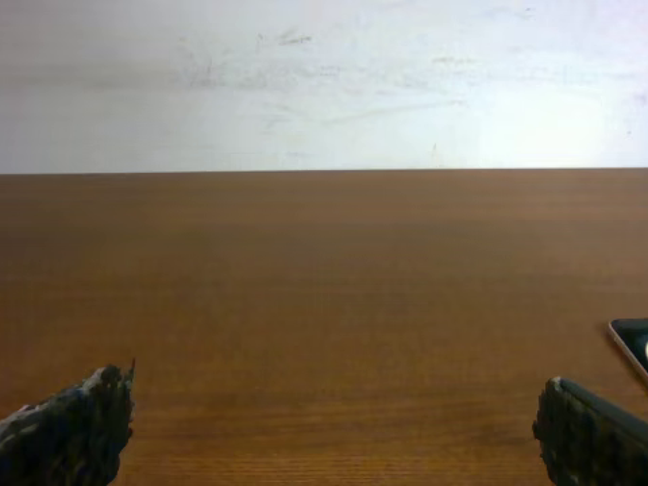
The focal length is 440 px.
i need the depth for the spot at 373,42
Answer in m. 0.529 meters
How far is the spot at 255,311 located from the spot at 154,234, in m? 0.183 meters
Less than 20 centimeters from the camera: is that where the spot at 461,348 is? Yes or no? no
